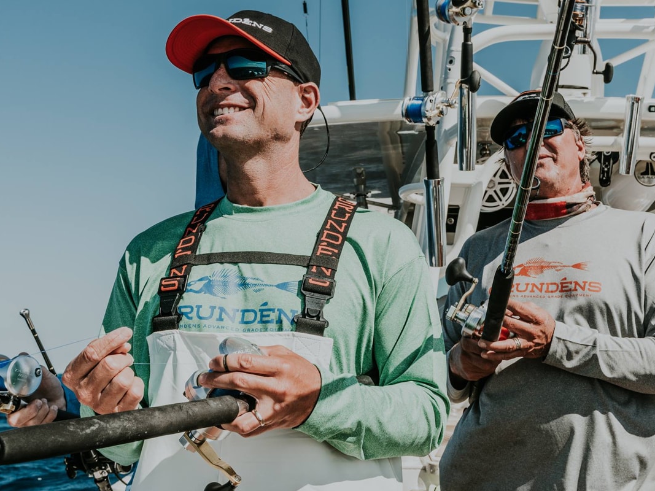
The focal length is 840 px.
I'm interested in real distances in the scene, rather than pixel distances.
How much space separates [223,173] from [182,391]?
4.03ft

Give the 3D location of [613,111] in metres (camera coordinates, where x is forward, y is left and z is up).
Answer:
(4.93, -1.70, 0.80)

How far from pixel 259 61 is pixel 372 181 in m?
5.48

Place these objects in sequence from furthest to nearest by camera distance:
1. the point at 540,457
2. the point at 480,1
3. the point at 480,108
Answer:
the point at 480,108, the point at 480,1, the point at 540,457

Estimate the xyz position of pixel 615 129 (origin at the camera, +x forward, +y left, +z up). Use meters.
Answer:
(5.13, -1.78, 0.71)

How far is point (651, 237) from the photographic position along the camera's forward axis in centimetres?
264

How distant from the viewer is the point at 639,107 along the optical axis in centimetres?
414

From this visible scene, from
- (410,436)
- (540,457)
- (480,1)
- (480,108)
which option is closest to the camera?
(410,436)

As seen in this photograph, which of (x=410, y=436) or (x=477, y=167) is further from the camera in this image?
(x=477, y=167)

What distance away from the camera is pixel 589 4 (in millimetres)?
3258

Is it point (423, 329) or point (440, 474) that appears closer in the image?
point (423, 329)

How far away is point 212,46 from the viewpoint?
190 centimetres

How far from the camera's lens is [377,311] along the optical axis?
1.73 metres

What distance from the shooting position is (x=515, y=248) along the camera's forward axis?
225 cm

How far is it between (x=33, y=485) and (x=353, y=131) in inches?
615

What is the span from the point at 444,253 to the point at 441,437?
1.79 meters

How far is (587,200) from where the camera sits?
2811 millimetres

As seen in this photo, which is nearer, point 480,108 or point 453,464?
point 453,464

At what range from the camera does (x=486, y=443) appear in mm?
2636

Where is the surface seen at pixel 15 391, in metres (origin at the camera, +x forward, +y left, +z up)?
(1.57, 0.58, -0.27)

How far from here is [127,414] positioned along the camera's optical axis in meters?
1.09

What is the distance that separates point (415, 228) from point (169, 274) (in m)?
3.10

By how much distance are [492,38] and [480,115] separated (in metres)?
0.65
